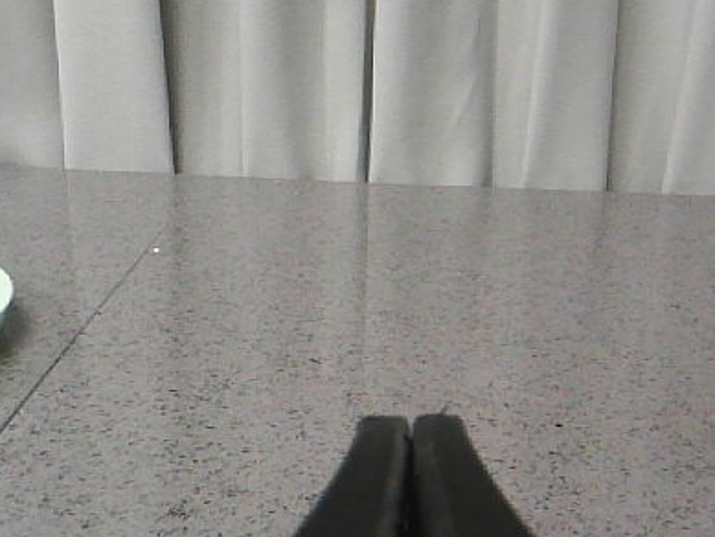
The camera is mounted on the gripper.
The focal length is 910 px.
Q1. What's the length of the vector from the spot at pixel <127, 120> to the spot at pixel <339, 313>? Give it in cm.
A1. My estimate is 36.4 cm.

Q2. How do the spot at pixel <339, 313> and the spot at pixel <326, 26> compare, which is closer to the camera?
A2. Closer: the spot at pixel <339, 313>

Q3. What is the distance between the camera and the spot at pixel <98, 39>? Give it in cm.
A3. 76.0 cm.

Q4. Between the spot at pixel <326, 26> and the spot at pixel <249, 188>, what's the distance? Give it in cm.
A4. Estimated: 15.0 cm.

